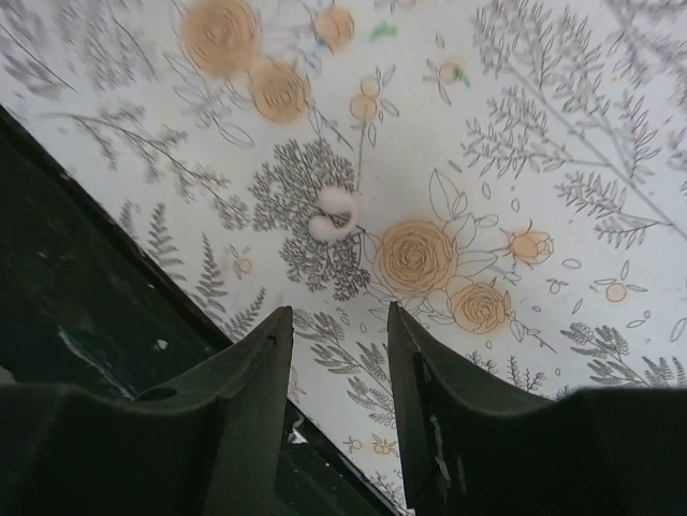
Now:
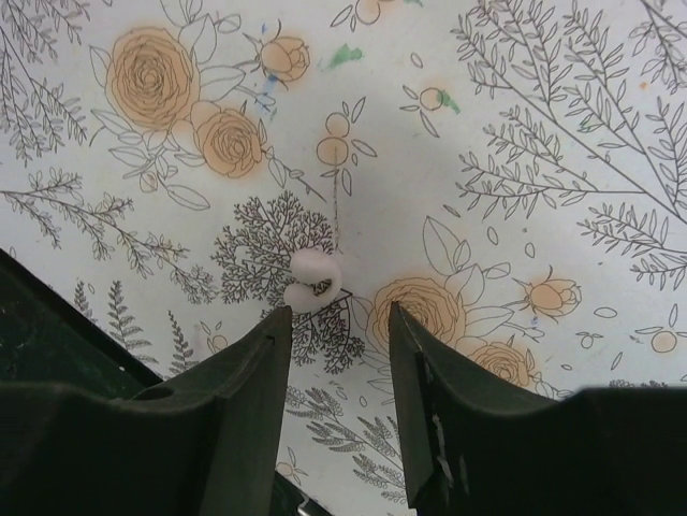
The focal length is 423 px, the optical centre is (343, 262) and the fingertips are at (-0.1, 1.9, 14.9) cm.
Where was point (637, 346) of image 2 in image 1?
[594, 295]
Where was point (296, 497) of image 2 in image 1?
[293, 415]
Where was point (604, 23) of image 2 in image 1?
[588, 26]
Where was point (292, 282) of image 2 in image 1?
[315, 216]
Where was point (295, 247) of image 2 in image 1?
[322, 186]
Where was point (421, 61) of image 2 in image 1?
[443, 42]
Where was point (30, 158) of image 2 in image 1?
[102, 89]
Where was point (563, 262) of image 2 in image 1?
[540, 218]
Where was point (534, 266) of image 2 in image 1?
[517, 219]
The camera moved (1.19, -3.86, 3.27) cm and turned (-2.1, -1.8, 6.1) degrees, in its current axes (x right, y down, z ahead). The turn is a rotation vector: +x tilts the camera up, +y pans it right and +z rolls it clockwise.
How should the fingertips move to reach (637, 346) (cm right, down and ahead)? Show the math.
Same point in image 1: (594, 295)
Lens distortion: small
Without the rotation = (594, 295) rotated by (2.1, 1.8, -6.1) degrees = (613, 252)
Disparity in y = 252 - 346 = -94 px
Pixels from centre = 252 - 262 = -10 px
Depth = (focal length × move down - pixels from centre × move ahead) / disparity = (423 × (-3.86) - (-10) × 3.27) / (-94) = (-1632.78 - (-32.7)) / (-94) = -1600.08 / (-94) = 17.0 cm
Right of the camera = (x - centre x) × depth / focal length = (637 - 343) × 17.0 / 423 = 11.8 cm
Down from the camera = (y - centre y) × depth / focal length = (346 - 262) × 17.0 / 423 = 3.4 cm
Offset = (right, down, depth) - fingertips = (11.8, 3.4, 17.0) - (-0.1, 1.9, 14.9) = (11.9, 1.5, 2.1) cm
If I closed now, would that point be between the fingertips? no
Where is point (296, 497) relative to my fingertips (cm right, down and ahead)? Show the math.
Same point in image 1: (293, 415)
Lens distortion: small
Without the rotation = (293, 415) rotated by (2.1, 1.8, -6.1) degrees = (322, 401)
Disparity in y = 401 - 497 = -96 px
Pixels from centre = 401 - 262 = 139 px
Depth = (focal length × move down - pixels from centre × move ahead) / disparity = (423 × (-3.86) - 139 × 3.27) / (-96) = (-1632.78 - 454.53) / (-96) = -2087.31 / (-96) = 21.7 cm
Right of the camera = (x - centre x) × depth / focal length = (296 - 343) × 21.7 / 423 = -2.4 cm
Down from the camera = (y - centre y) × depth / focal length = (497 - 262) × 21.7 / 423 = 12.1 cm
Offset = (right, down, depth) - fingertips = (-2.4, 12.1, 21.7) - (-0.1, 1.9, 14.9) = (-2.3, 10.2, 6.8) cm
If I closed now, would that point be between the fingertips? no
